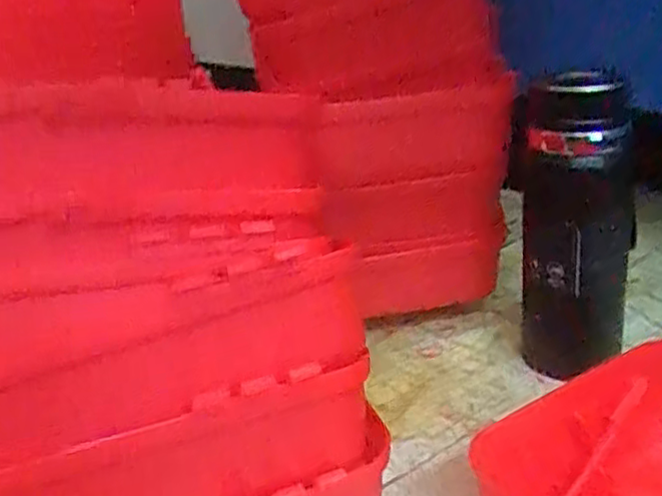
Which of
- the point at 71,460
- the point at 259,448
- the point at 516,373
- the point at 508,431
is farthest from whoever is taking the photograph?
the point at 516,373

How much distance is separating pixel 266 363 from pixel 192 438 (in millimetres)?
53

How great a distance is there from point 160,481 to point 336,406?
98mm

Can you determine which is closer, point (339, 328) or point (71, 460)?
point (71, 460)

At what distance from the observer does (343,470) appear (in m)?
0.389

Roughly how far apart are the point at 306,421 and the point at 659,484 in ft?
0.756

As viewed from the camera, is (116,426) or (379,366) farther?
(379,366)

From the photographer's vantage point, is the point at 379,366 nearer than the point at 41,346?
No

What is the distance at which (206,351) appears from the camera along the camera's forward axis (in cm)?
35.7

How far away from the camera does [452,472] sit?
0.491 m

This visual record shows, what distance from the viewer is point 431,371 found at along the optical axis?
0.614 metres

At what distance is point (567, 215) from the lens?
0.537 meters

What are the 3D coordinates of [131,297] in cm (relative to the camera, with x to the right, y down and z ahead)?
(-10.0, 2.5, 34.7)

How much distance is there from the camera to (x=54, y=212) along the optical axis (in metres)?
0.333

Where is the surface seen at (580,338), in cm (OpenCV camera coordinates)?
(20.6, 7.5, 57.5)

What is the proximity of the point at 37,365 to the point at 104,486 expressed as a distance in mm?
68

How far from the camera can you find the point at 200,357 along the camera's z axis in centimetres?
35.6

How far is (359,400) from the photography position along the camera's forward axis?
387mm

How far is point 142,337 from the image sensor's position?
0.350 m

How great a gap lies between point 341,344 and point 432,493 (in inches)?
6.59

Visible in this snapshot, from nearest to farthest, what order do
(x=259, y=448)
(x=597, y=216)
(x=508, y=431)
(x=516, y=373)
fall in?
(x=259, y=448), (x=508, y=431), (x=597, y=216), (x=516, y=373)

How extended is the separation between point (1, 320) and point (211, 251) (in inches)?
4.11

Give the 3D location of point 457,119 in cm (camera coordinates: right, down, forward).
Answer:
(10.8, -10.9, 59.2)
